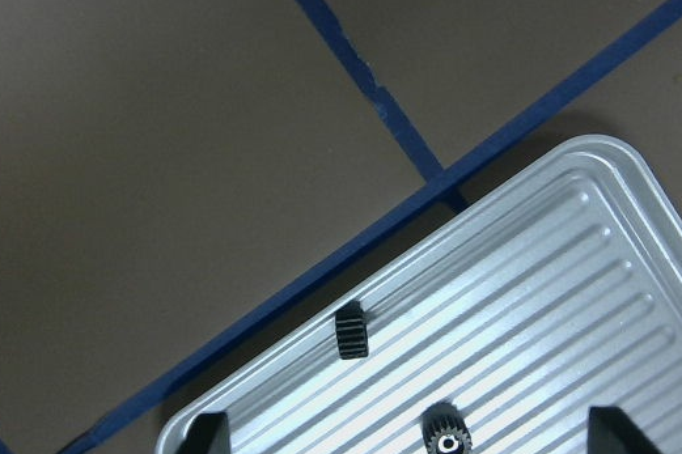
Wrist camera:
Input: how far r the fingers from the gear seen at <445, 435>
I need it in cm. A rough figure will do. Tell me briefly.
Output: Close to 13 centimetres.
